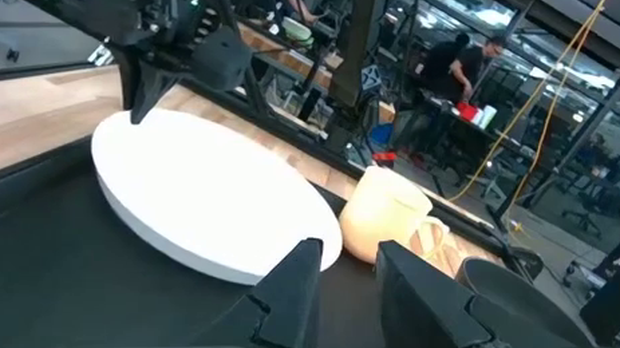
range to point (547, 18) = 4.31 m.
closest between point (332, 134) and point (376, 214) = Point (376, 214).
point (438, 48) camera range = 4.34 m.
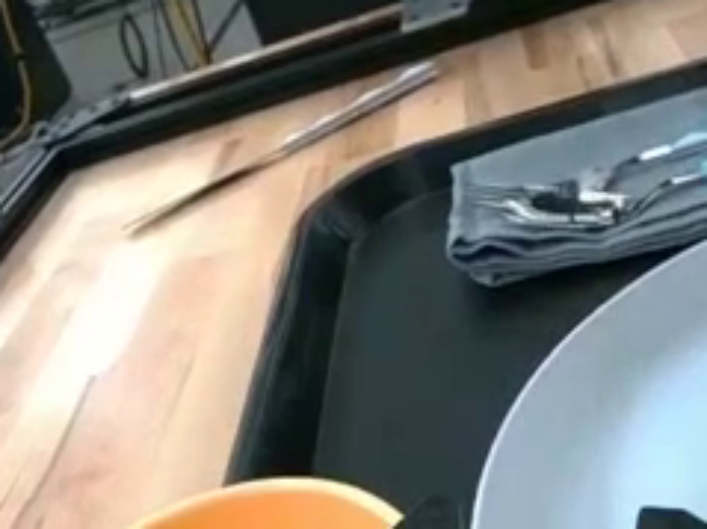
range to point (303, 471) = 0.33 m.
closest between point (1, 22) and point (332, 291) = Point (332, 291).
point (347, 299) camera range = 0.43 m.
